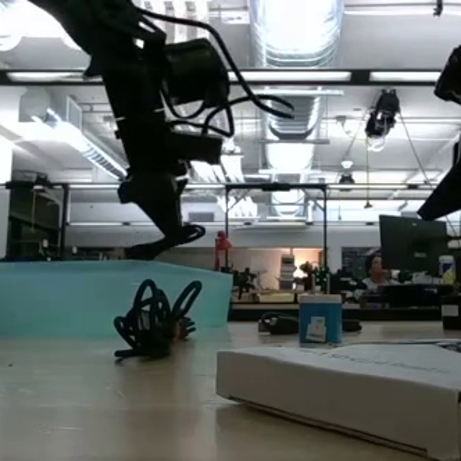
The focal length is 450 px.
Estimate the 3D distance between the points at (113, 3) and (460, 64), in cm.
35.6
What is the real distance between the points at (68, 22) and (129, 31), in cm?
6.8
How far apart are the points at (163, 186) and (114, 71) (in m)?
0.138
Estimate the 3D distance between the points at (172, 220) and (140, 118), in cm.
12.2
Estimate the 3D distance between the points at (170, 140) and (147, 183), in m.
0.077
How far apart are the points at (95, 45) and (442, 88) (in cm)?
36.4
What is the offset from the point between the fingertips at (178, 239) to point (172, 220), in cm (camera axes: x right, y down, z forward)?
-0.2, -2.3, -2.2
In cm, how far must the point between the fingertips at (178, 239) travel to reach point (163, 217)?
3.9
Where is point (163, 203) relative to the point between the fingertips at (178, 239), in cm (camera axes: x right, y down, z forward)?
-1.1, -4.2, -3.1
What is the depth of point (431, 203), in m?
0.375
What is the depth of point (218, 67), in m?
0.521
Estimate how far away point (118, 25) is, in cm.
47.1
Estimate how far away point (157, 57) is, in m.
0.523
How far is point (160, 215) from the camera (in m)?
0.543
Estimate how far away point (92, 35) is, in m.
0.476
